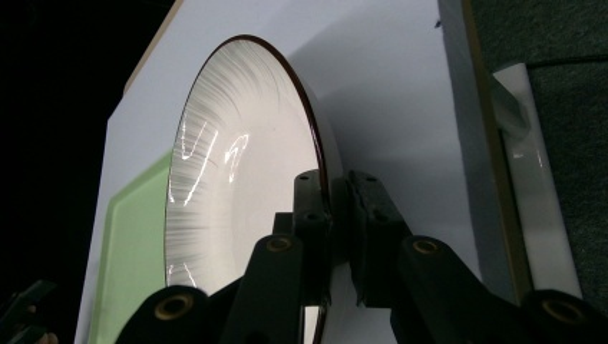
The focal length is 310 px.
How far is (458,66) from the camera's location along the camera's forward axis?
0.131 meters

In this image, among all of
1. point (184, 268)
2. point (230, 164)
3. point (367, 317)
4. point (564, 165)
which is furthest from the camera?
point (564, 165)

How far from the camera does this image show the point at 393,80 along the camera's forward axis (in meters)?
0.146

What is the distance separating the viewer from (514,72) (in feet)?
2.166

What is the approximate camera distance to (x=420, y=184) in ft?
0.426

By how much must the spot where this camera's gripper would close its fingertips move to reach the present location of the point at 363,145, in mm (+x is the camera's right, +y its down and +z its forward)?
(21, -22, 43)

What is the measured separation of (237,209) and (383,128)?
100 millimetres

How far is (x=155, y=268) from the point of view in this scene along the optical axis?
1.110 feet

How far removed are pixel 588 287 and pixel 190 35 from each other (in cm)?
76.4

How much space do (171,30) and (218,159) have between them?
0.320m

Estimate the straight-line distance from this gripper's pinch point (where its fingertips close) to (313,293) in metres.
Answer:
0.042

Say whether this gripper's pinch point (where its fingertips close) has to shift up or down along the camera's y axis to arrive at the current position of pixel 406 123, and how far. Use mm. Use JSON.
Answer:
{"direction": "up", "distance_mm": 30}

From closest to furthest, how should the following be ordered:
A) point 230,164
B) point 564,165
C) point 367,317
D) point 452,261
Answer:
point 452,261 < point 367,317 < point 230,164 < point 564,165

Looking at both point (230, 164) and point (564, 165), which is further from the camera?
point (564, 165)

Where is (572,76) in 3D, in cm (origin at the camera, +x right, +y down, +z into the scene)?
(52.7, -18.8, 60.3)

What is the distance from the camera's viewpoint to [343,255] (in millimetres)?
87

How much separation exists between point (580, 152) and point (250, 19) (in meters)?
0.658

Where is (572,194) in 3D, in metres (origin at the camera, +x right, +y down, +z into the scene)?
(0.509, 0.040, 0.581)

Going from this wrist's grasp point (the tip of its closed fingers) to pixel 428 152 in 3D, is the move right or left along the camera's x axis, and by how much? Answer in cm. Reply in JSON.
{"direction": "right", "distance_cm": 4.3}

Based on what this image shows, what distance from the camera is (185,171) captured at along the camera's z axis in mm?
212

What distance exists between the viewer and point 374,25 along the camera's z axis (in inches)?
6.21

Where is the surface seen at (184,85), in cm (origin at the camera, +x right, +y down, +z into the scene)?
(-13.4, -9.9, 35.0)

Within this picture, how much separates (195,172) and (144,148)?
0.284m

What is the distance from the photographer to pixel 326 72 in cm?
18.1

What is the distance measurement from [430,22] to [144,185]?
1.281ft

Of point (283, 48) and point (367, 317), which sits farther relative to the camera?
point (283, 48)

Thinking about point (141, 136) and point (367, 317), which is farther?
point (141, 136)
